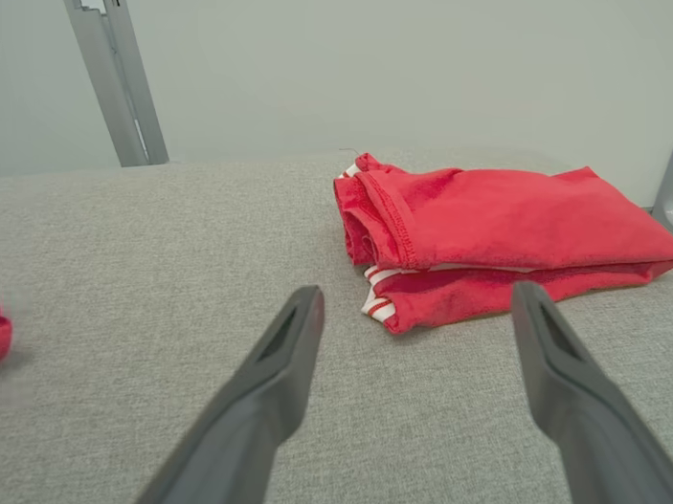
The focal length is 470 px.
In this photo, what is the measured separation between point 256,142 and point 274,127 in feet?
0.13

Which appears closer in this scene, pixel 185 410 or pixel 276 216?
pixel 185 410

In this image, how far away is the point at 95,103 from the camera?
0.74 metres

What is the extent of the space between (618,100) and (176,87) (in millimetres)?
739

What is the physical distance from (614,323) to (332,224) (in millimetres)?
196

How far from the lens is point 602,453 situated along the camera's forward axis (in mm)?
62

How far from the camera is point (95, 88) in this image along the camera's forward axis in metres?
0.73

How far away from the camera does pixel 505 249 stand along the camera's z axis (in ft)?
0.84

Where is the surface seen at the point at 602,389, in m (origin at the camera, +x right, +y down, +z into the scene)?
(0.043, 0.022, 0.071)

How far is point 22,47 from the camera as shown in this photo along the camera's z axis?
2.272 ft

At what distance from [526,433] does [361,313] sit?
4.19 inches

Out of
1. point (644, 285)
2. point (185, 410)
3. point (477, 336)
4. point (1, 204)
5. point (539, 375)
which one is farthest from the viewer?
point (1, 204)

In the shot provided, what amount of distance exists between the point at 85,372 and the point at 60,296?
67mm

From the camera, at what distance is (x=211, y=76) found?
0.74 m

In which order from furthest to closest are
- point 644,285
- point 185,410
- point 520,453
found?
point 644,285
point 185,410
point 520,453

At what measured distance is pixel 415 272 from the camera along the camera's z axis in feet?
0.85

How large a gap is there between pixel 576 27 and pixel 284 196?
0.62 metres

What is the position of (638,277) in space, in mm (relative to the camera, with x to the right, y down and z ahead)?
(190, 16, 276)

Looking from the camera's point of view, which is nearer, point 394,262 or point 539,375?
point 539,375

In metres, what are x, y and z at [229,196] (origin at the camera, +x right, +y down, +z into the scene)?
(-0.084, -0.044, 0.394)

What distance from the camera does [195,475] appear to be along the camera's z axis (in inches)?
2.60

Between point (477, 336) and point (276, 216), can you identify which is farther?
point (276, 216)

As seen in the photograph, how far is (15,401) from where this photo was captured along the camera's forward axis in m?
0.23
